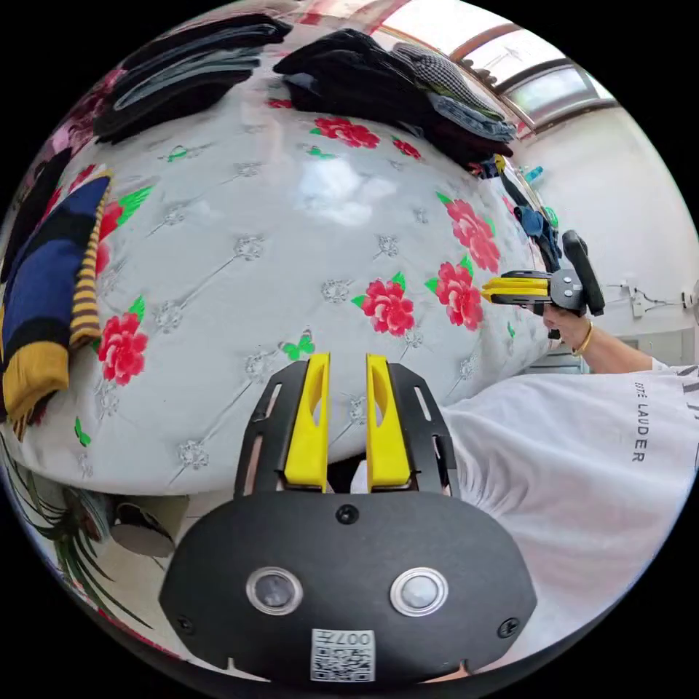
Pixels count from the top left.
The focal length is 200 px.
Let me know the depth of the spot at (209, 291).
7 in from the camera.
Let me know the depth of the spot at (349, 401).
8 in from the camera.
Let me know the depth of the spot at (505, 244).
17 in from the camera.
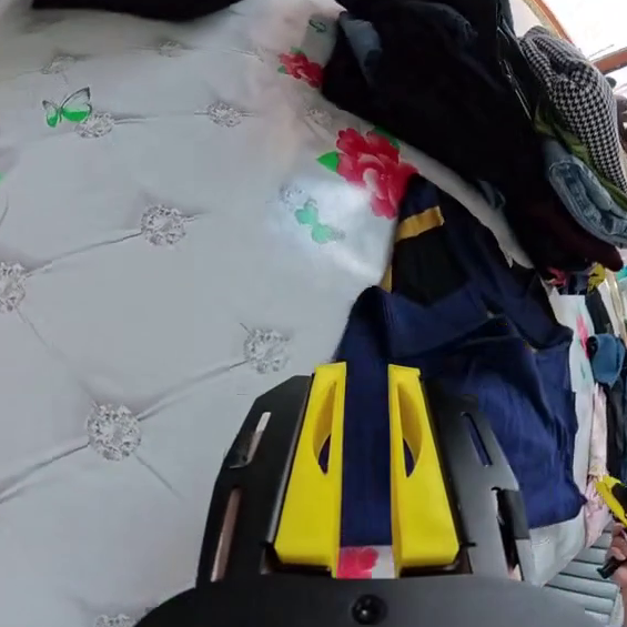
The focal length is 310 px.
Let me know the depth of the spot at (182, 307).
8 in from the camera.
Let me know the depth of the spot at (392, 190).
13 in from the camera.
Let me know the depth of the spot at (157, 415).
7 in from the camera.
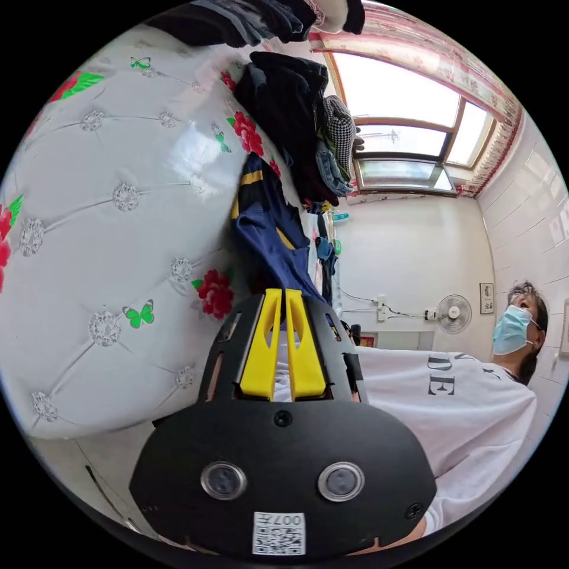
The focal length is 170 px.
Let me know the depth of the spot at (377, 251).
73 in from the camera.
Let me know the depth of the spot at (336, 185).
23 in from the camera.
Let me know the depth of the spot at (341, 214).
78 in from the camera.
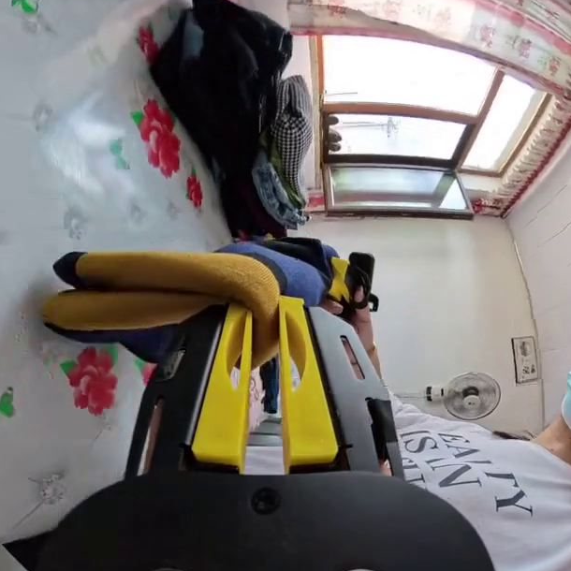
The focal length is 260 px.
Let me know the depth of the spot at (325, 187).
84 in from the camera.
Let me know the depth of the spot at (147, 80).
12 in from the camera.
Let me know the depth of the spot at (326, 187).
84 in from the camera.
